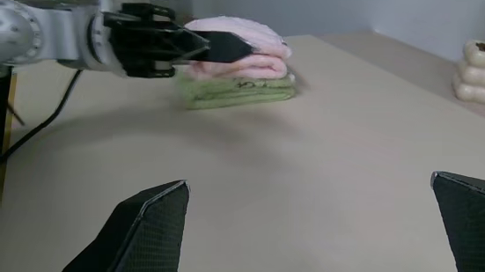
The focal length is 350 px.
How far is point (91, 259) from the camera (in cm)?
6.1
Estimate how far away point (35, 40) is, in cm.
32.5
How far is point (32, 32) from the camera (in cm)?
32.1
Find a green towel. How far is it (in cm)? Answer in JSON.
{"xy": [217, 92], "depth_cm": 47.8}
